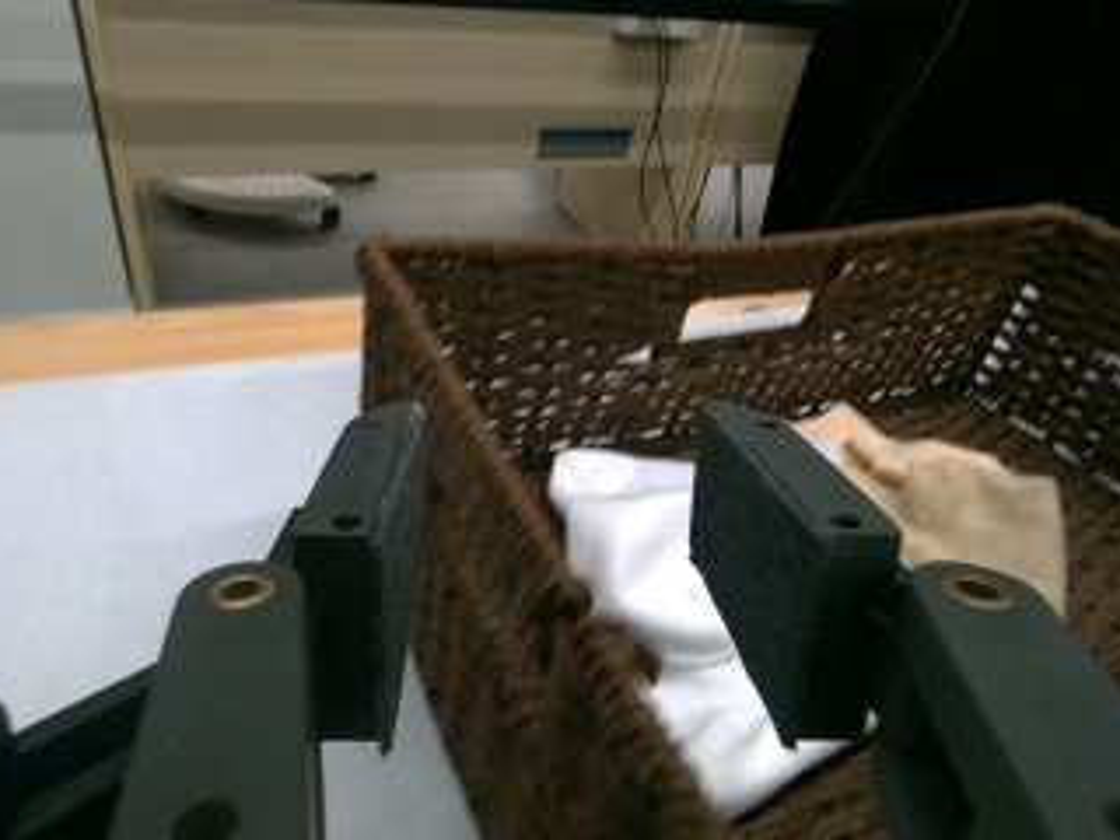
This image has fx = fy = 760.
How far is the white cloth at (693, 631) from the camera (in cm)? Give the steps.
True size ≈ 15.6 cm
Opposite edges: (596, 454), (779, 789)
Size in pixels = √((779 - 596)² + (789 - 454)²) = 382 px
Distance from the camera = focal length · true size / size in pixels = 760 · 15.6 / 382 = 31.0 cm
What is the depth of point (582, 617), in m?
0.15
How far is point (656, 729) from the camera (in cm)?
13.4
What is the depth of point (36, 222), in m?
1.31
